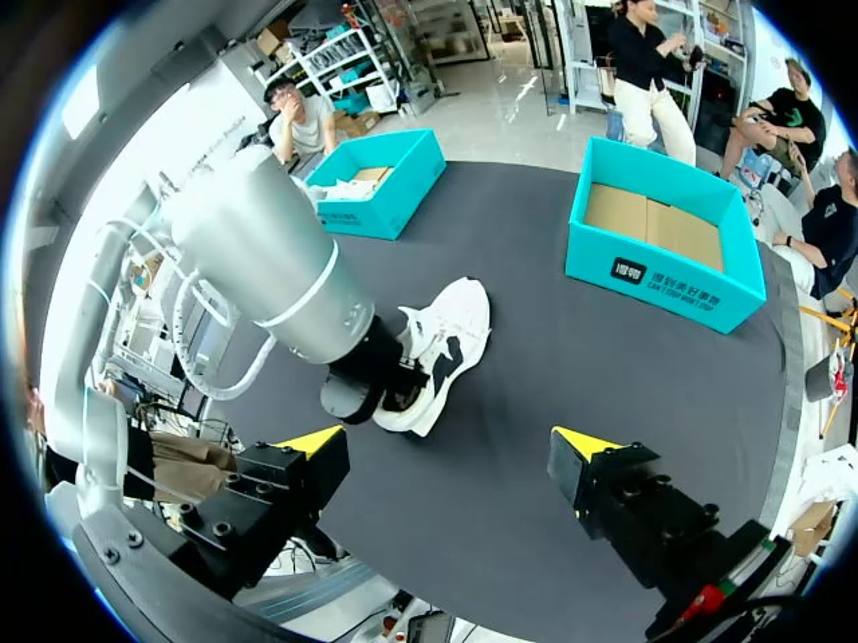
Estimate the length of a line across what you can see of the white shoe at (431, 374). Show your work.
Real size ≈ 26.2 cm
Edge pixels: (417, 433), (454, 283)
Size in pixels = √((454 − 417)² + (433 − 283)²) = 154 px
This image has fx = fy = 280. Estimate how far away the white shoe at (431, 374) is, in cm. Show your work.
Distance = focal length × real size / size in pixels = 280 × 26.2 / 154 = 47.6 cm
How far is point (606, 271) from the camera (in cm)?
41.7
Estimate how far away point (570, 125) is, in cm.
187.9
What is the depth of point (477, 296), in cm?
47.5
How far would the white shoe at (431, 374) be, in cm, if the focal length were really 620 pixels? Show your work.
Distance = focal length × real size / size in pixels = 620 × 26.2 / 154 = 105.5 cm
